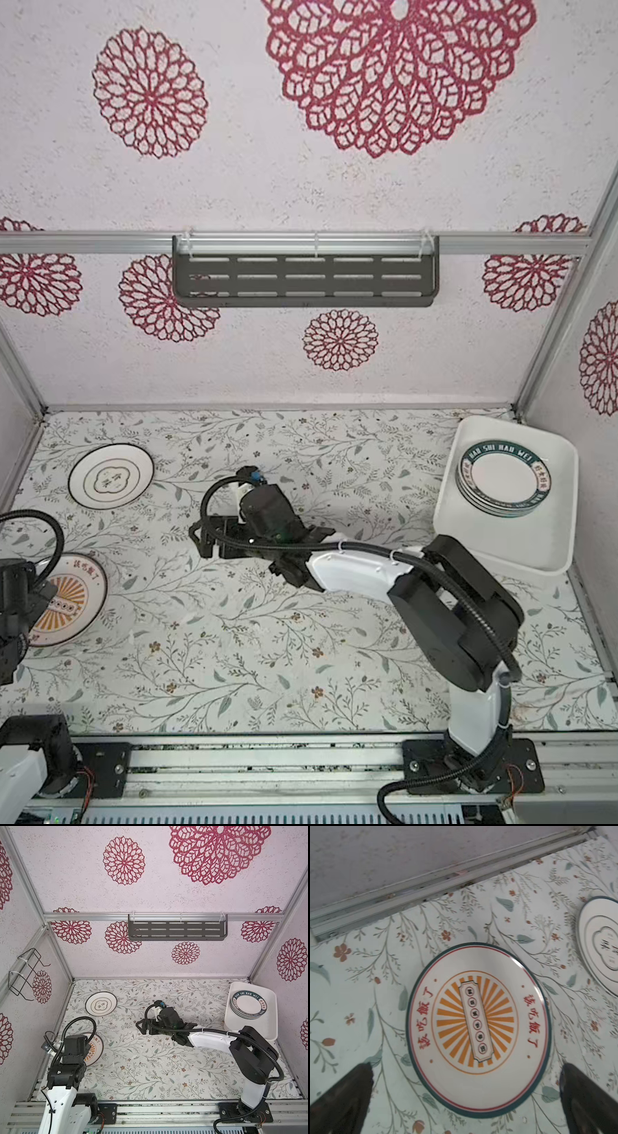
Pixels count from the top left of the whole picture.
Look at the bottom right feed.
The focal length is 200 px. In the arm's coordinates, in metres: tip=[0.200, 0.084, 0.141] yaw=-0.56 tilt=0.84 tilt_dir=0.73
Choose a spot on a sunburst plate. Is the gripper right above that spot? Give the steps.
Sunburst plate: pixel (477, 1027)
Going straight down, the gripper lands at: (432, 1051)
Error right in the picture ≈ 0.052 m
Error up in the picture ≈ 0.023 m
Picture right, in the arm's axes = (cos(yaw), sin(yaw)) = (cos(-0.56), sin(-0.56)) = (0.847, -0.531)
Picture up, in the arm's axes = (-sin(yaw), cos(yaw)) = (0.531, 0.847)
Move = error right × picture right + error up × picture up = 0.052 × (0.847, -0.531) + 0.023 × (0.531, 0.847) = (0.056, -0.008) m
New position = tip + move = (0.200, 0.084) + (0.056, -0.008) = (0.256, 0.076) m
Distance to move = √(0.056² + (-0.008)²) = 0.057 m
Lined up (within 0.02 m)? 0.057 ≥ 0.02, so no
